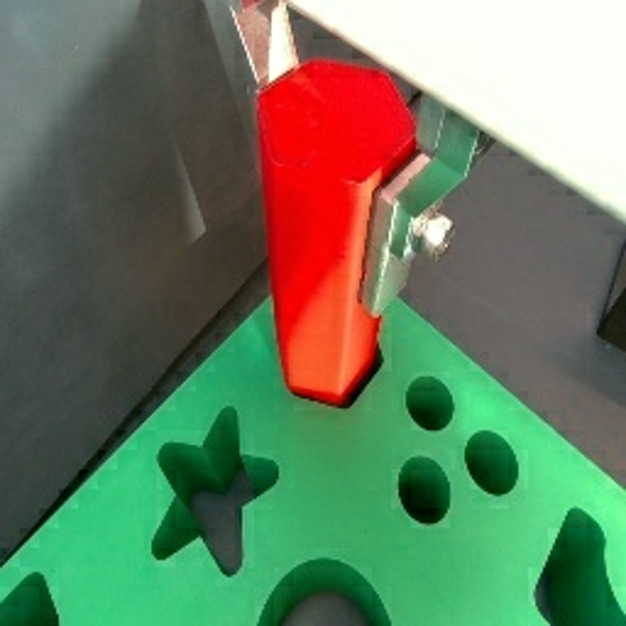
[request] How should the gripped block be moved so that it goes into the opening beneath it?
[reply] Align it, then lower it gently.
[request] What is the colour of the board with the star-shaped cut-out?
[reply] The board is green.
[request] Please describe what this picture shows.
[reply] A gripper holds a red hexagonal block at a matching opening in a green board that has several other shaped cut-outs, including a star and three round holes.
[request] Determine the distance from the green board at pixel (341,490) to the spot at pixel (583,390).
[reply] 17.2cm
